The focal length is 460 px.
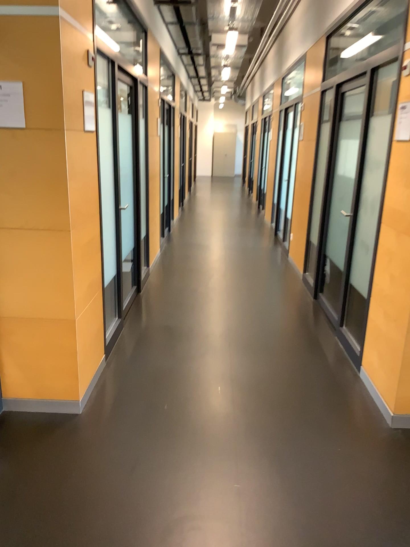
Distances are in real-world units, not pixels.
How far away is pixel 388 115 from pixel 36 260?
2290mm

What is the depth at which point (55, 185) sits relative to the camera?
2.30m

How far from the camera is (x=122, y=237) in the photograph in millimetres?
3723

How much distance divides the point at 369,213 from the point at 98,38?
2094 millimetres

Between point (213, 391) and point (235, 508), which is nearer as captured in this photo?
point (235, 508)

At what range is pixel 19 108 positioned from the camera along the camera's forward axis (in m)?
2.22

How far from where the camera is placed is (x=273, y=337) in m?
3.73

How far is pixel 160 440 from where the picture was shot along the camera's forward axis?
2.43 m

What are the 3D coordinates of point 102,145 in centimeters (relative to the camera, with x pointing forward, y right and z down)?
(327, -73, -88)

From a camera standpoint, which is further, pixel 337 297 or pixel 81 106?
pixel 337 297

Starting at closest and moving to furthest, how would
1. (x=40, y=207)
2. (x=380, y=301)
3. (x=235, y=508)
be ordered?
(x=235, y=508), (x=40, y=207), (x=380, y=301)

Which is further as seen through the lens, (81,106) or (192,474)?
(81,106)

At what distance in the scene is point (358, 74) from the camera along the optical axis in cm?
341

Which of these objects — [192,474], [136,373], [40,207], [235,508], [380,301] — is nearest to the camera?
[235,508]

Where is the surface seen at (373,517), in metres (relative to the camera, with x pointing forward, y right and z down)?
(1.98, 0.74, 1.09)

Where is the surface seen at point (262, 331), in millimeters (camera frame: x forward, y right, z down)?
(3844, 494, 538)

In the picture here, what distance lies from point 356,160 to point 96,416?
2.41m

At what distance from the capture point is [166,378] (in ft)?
10.1

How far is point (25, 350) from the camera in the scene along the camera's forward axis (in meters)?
2.57

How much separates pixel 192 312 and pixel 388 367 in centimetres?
190

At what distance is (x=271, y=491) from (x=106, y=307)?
1.92 m

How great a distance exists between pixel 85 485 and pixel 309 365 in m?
1.80

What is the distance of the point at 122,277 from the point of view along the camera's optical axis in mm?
3824
